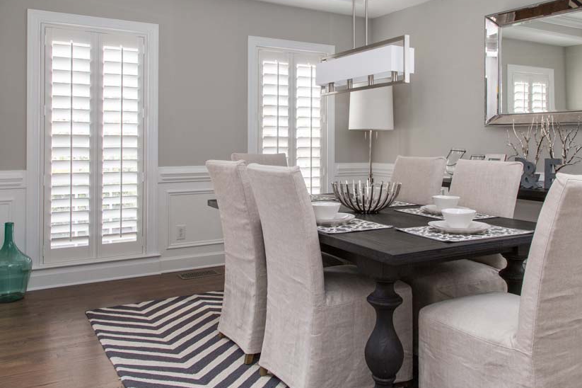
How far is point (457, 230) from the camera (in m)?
2.299
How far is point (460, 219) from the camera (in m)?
2.240
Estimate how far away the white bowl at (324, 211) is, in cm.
246.1
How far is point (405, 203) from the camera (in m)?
3.374
